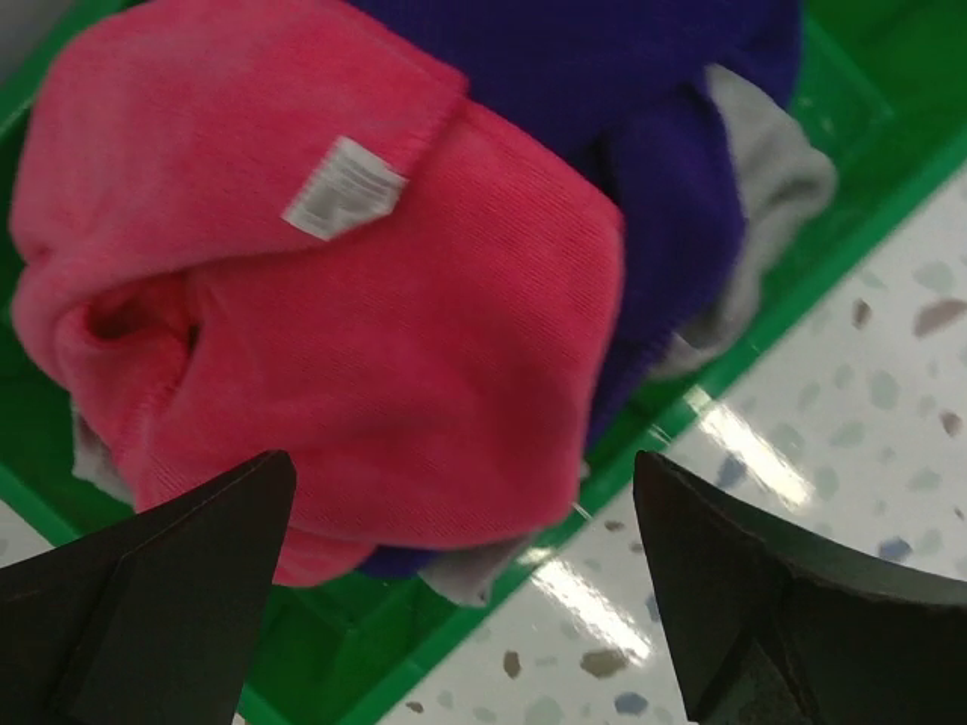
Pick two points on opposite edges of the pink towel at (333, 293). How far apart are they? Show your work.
Real span ≈ 18.5 cm
Edge pixels: (17, 293), (618, 293)
Apparent span = 618 − 17 = 601 px
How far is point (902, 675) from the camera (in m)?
0.054
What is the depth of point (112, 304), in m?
0.184
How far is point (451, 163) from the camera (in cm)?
15.2
